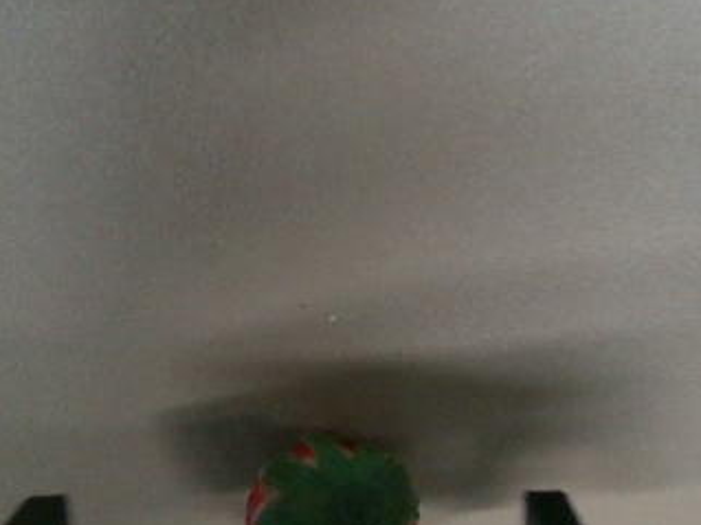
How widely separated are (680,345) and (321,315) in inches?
2.59

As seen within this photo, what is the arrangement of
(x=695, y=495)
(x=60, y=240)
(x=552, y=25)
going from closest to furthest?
(x=552, y=25)
(x=60, y=240)
(x=695, y=495)

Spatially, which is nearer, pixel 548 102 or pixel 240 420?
pixel 548 102

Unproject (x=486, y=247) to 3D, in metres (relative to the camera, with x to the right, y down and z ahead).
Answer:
(0.024, -0.003, 0.149)

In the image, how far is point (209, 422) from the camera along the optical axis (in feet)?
0.555

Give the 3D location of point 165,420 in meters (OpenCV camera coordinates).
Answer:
(-0.036, 0.031, 0.169)

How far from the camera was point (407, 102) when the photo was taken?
13.7 centimetres

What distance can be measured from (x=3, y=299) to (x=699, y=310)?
0.127m

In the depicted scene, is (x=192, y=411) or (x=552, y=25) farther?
(x=192, y=411)

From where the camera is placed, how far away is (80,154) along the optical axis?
0.471ft

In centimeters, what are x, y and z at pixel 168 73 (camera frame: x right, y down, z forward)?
(-3.0, -3.1, 13.6)

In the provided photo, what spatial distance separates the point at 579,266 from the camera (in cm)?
15.0

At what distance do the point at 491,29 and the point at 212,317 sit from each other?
0.071 m

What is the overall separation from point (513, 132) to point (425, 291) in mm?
33

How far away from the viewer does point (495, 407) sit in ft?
0.540

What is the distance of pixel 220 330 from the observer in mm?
159

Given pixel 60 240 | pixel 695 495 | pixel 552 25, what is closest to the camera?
pixel 552 25

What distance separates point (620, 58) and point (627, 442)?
0.077m

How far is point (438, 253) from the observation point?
5.89 inches

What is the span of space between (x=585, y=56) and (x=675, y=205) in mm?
31

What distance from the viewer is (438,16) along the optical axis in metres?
0.130

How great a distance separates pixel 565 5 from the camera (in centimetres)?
12.9

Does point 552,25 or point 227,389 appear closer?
point 552,25
